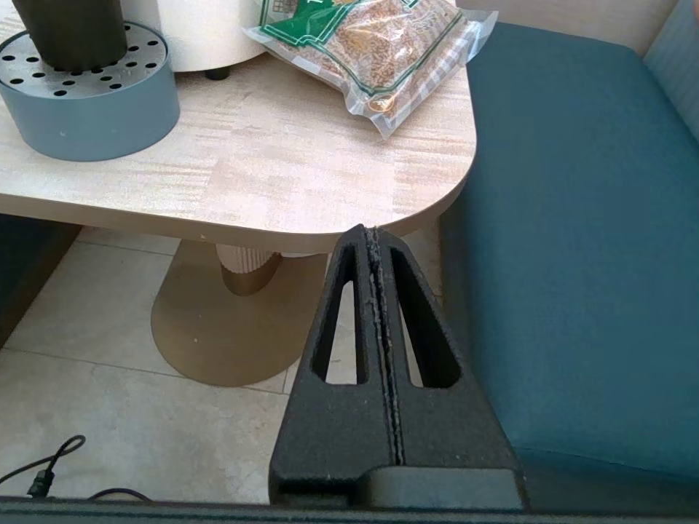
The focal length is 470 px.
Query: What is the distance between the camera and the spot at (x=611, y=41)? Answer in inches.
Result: 52.3 inches
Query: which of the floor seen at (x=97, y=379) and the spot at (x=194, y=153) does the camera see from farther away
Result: the floor seen at (x=97, y=379)
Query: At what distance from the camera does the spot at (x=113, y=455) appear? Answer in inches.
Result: 32.4 inches
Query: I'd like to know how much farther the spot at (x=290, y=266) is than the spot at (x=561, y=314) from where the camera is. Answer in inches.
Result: 20.4 inches
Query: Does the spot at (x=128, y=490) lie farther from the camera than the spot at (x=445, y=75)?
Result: yes
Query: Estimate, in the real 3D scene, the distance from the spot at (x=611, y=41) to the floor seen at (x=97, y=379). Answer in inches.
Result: 61.6 inches
